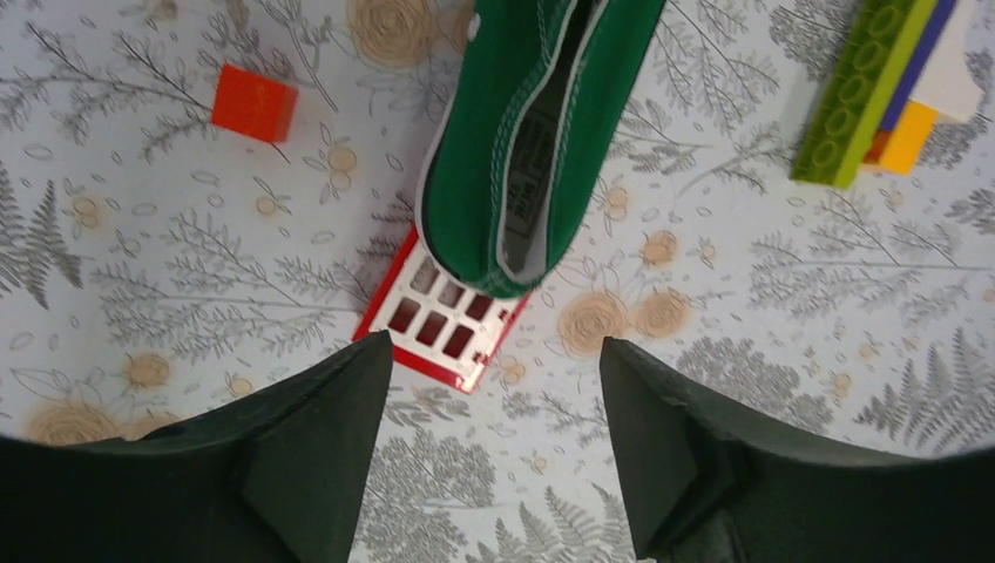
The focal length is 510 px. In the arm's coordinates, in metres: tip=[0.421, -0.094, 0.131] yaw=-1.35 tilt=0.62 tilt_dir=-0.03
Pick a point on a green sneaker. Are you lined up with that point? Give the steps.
Green sneaker: pixel (554, 55)
Where the gripper would land, going straight down: (462, 278)
Offset right in the image ≈ 0.024 m
Offset up in the image ≈ 0.086 m
Image right, in the arm's axes = (cos(yaw), sin(yaw)) = (cos(-1.35), sin(-1.35)) = (0.219, -0.976)
Image up, in the arm's axes = (-sin(yaw), cos(yaw)) = (0.976, 0.219)
Move = offset right · image right + offset up · image up = 0.024 · (0.219, -0.976) + 0.086 · (0.976, 0.219) = (0.089, -0.005) m
New position = tip + move = (0.421, -0.094) + (0.089, -0.005) = (0.510, -0.099) m
Distance to move = √(0.089² + (-0.005)²) = 0.089 m
Lined up (within 0.02 m)? 0.089 ≥ 0.02, so no
